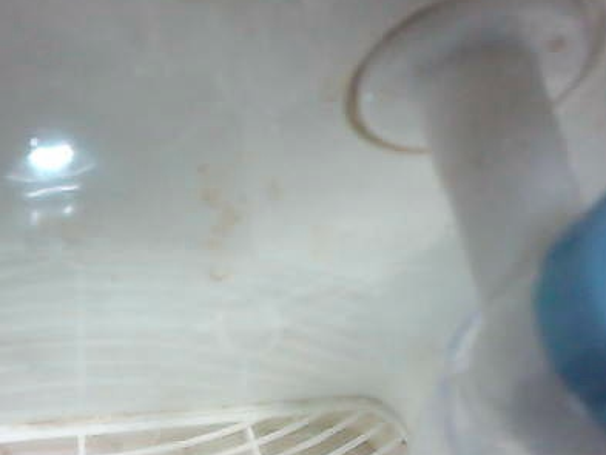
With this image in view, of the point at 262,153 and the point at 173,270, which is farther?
the point at 173,270

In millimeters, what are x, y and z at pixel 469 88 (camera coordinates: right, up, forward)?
(23, 19, 98)

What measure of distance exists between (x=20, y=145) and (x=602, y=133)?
8.9 cm

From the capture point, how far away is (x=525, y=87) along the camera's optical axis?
0.099m

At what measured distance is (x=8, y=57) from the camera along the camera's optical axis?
7.8cm

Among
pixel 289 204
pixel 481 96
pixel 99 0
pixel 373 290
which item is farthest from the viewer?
pixel 373 290

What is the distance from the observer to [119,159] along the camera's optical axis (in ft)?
0.325

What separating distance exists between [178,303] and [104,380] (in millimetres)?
55

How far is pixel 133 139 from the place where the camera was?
3.75 inches

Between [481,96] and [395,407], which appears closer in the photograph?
[481,96]

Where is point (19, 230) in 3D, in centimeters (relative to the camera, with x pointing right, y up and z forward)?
(-4.6, -0.1, 11.2)

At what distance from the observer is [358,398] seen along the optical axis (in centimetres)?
24.8

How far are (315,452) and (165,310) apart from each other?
11.0 cm

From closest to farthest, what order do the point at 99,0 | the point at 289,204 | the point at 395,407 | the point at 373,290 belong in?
1. the point at 99,0
2. the point at 289,204
3. the point at 373,290
4. the point at 395,407

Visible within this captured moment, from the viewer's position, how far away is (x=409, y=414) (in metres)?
0.254

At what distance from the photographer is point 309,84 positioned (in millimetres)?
93

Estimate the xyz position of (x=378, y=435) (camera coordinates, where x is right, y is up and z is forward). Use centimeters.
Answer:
(2.6, -7.4, 25.0)

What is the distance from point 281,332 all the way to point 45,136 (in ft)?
0.328

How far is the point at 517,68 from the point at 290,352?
11.7 centimetres

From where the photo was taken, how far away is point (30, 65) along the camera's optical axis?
79 mm

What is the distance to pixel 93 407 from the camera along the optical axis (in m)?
0.213

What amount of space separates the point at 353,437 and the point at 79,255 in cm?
15.3
